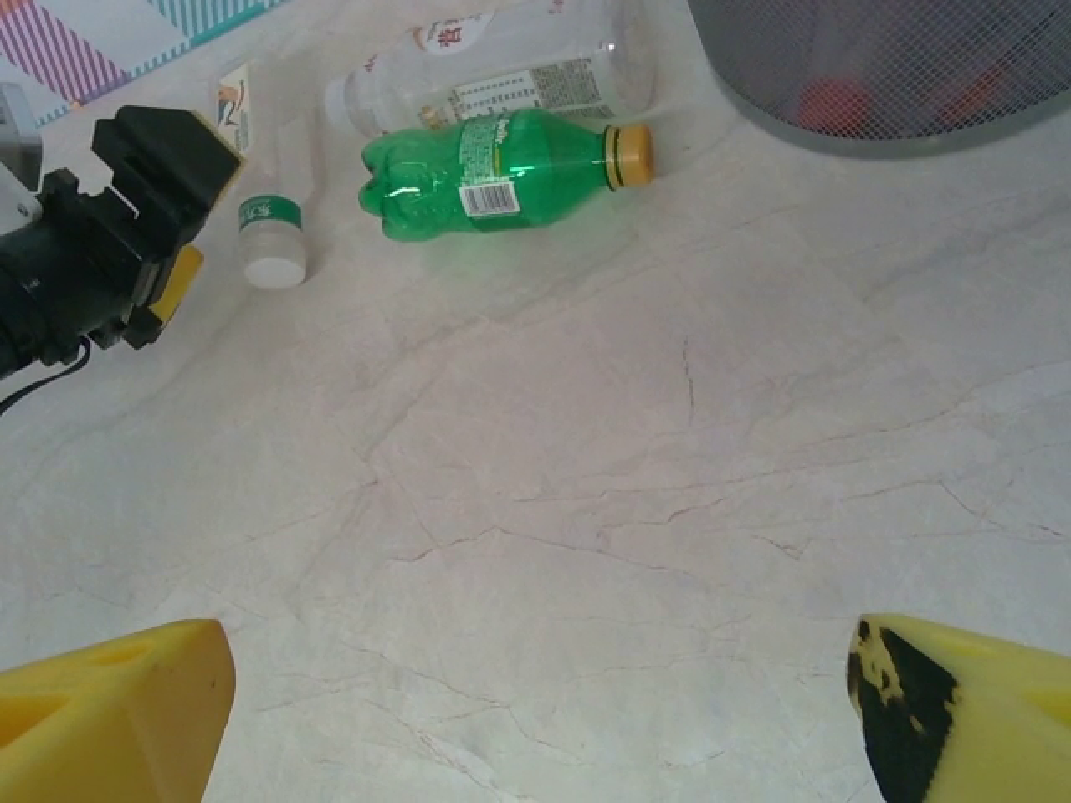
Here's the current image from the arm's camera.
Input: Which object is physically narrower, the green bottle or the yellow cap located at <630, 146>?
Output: the yellow cap
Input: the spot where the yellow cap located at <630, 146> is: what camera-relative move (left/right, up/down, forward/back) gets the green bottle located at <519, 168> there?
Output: 5 centimetres right / 1 centimetre up / 1 centimetre back
